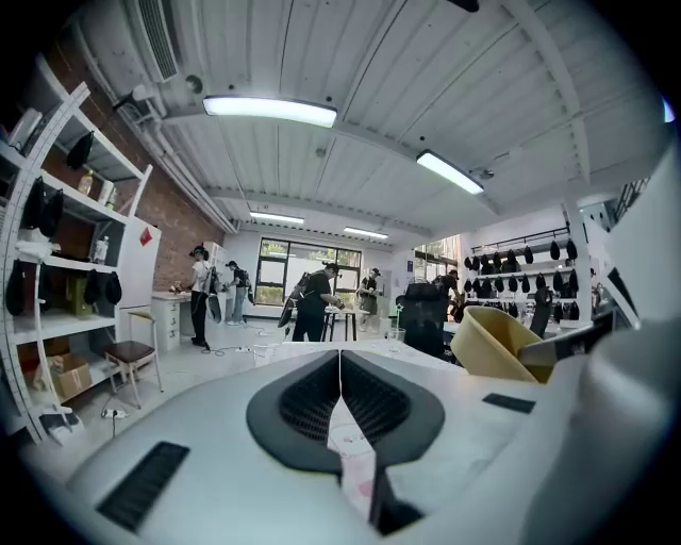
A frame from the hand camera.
<question>How far is point (419, 277) from me, looking through this camera (metres)? Leave out the unit.</question>
<answer>5.02</answer>
<question>what is distance of point (252, 262) to the camera
Use metres. Leave out the unit.</question>
<answer>4.36</answer>
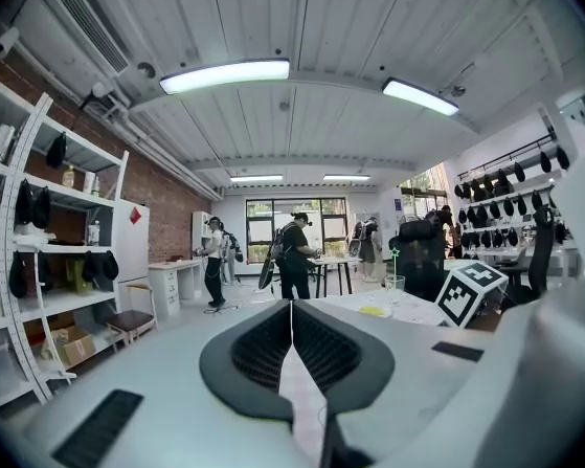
<question>How far is point (421, 184) from me, looking through this camera (metres)? Leave out the unit.</question>
<answer>4.39</answer>
<question>what is distance of point (237, 213) to the camera
Use metres. Leave out the unit.</question>
<answer>4.69</answer>
